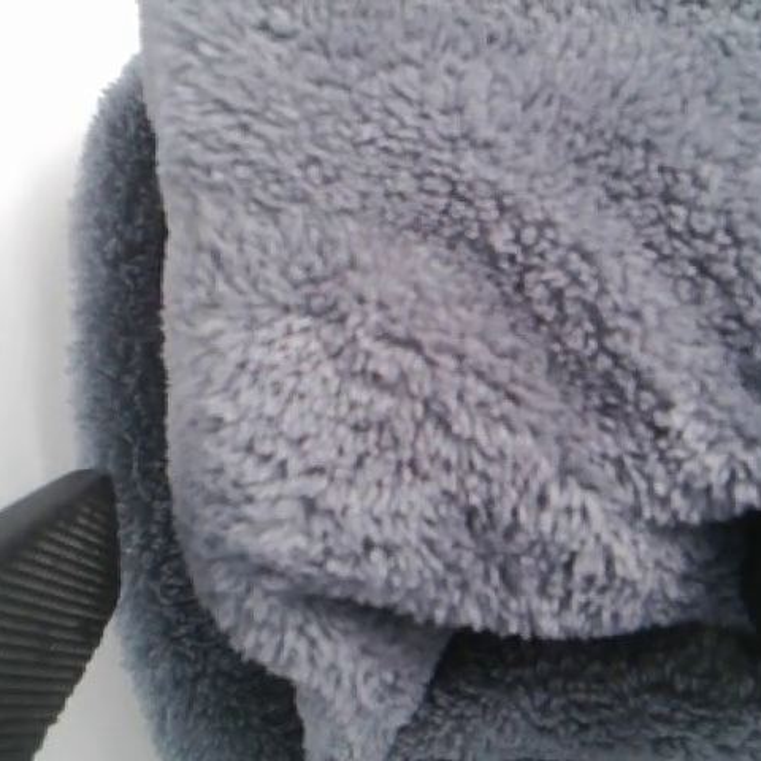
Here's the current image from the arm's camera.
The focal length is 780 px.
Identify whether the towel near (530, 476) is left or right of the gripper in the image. right
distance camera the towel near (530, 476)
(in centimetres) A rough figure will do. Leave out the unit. 9
